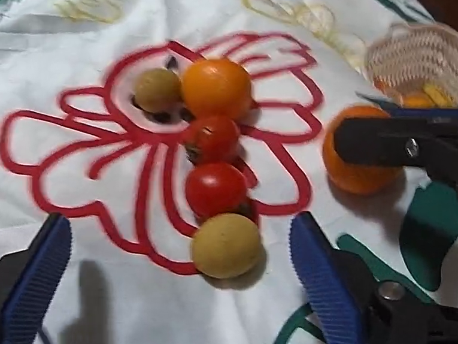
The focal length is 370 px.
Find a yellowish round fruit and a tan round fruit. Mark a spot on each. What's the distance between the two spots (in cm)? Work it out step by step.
Yellowish round fruit: at (226, 246), depth ≈ 13.4 cm
Tan round fruit: at (155, 88), depth ≈ 20.9 cm
Difference in the image plane ≈ 7.3 cm
Depth difference = 20.9 − 13.4 = 7.5 cm
Total distance = √(difference in the image plane² + depth difference²) = √(7.3² + 7.5²) = 10.5 cm
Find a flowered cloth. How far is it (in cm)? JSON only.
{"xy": [122, 11], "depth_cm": 28.9}
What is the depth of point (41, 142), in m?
0.186
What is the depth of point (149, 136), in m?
0.206
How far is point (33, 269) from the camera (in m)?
0.084
